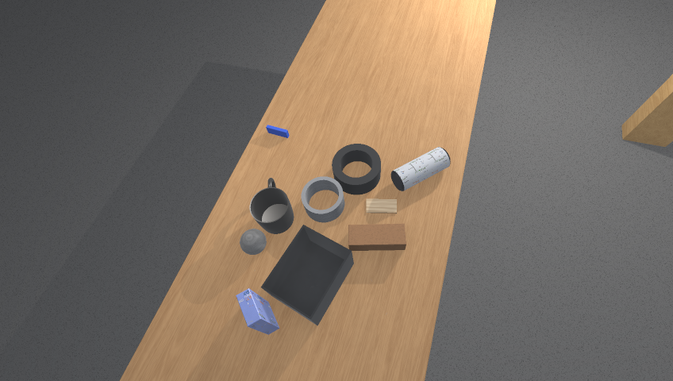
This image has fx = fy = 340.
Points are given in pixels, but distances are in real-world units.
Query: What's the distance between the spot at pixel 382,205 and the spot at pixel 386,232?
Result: 3.4 inches
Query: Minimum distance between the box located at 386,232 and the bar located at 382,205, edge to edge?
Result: 1.6 inches
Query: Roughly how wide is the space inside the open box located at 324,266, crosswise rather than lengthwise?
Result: 4.2 inches
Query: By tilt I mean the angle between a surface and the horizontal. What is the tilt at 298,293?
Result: 0 deg
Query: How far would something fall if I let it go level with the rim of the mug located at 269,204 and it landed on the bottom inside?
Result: 2.8 inches
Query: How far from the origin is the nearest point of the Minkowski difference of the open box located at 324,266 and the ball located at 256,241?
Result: 2.7 inches
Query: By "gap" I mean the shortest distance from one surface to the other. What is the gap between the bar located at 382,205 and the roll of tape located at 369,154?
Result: 0.6 inches
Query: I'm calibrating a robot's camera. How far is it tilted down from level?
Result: 61 deg
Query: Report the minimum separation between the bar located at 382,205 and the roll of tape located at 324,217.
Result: 2.0 inches
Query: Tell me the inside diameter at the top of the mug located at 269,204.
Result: 3.2 inches
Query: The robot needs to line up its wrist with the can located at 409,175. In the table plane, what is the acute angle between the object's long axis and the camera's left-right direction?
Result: 28 deg
